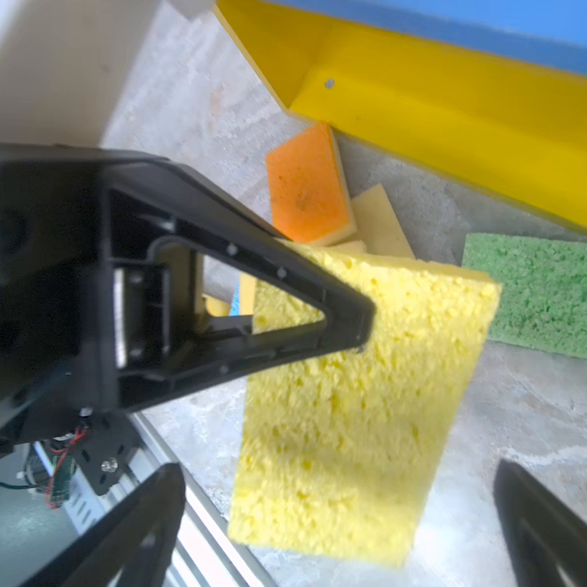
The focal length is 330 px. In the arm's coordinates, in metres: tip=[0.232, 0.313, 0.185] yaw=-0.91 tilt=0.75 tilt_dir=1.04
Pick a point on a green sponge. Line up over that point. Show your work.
Green sponge: at (580, 290)
Going straight down, the gripper lands at: (360, 456)
Offset right in the image ≈ 0.119 m
Offset up in the image ≈ 0.076 m
Image right, in the arm's axes = (cos(yaw), sin(yaw)) = (cos(-0.91), sin(-0.91)) = (0.614, -0.790)
Image up, in the arm's axes = (-sin(yaw), cos(yaw)) = (0.790, 0.614)
Move = offset right × image right + offset up × image up = 0.119 × (0.614, -0.790) + 0.076 × (0.790, 0.614) = (0.133, -0.047) m
Target = tip + move = (0.232, 0.313) + (0.133, -0.047) = (0.365, 0.266) m
Length of the move = √(0.133² + (-0.047)²) = 0.141 m
Lined up before moving (within 0.02 m)? 0.141 ≥ 0.02, so no
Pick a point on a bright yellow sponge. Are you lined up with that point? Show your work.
Bright yellow sponge: at (349, 417)
Going straight down, the gripper lands at: (360, 456)
Offset right in the image ≈ -0.002 m
Offset up in the image ≈ 0.013 m
Image right, in the arm's axes = (cos(yaw), sin(yaw)) = (cos(-0.91), sin(-0.91)) = (0.614, -0.790)
Image up, in the arm's axes = (-sin(yaw), cos(yaw)) = (0.790, 0.614)
Move = offset right × image right + offset up × image up = -0.002 × (0.614, -0.790) + 0.013 × (0.790, 0.614) = (0.009, 0.010) m
Target = tip + move = (0.232, 0.313) + (0.009, 0.010) = (0.241, 0.323) m
Length of the move = √(0.009² + 0.010²) = 0.013 m
Lined up (within 0.02 m)? 0.013 < 0.02, so yes
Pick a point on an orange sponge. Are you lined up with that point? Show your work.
Orange sponge: at (310, 202)
Going straight down, the gripper lands at: (360, 456)
Offset right in the image ≈ -0.068 m
Offset up in the image ≈ 0.157 m
Image right, in the arm's axes = (cos(yaw), sin(yaw)) = (cos(-0.91), sin(-0.91)) = (0.614, -0.790)
Image up, in the arm's axes = (-sin(yaw), cos(yaw)) = (0.790, 0.614)
Move = offset right × image right + offset up × image up = -0.068 × (0.614, -0.790) + 0.157 × (0.790, 0.614) = (0.082, 0.150) m
Target = tip + move = (0.232, 0.313) + (0.082, 0.150) = (0.314, 0.463) m
Length of the move = √(0.082² + 0.150²) = 0.171 m
Lined up (within 0.02 m)? 0.171 ≥ 0.02, so no
